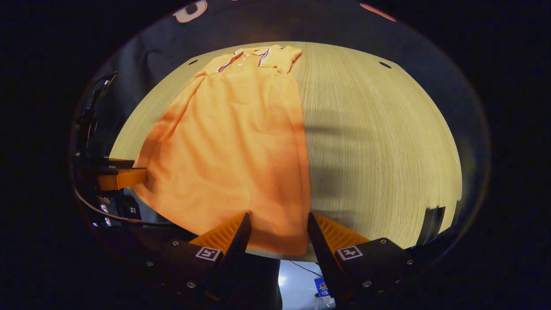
**Please tell me the depth of the surface at (x=295, y=183) as seen from the camera. Answer in a sentence.**
The distance between the lens and the surface at (x=295, y=183) is 0.14 m.

**How far off is the surface at (x=295, y=183) from the surface at (x=268, y=189)? Answer in a sentence.**
The vector from the surface at (x=268, y=189) to the surface at (x=295, y=183) has a length of 0.03 m.

**Find the depth of the surface at (x=208, y=224). Answer in a sentence.**
The distance between the lens and the surface at (x=208, y=224) is 0.13 m.

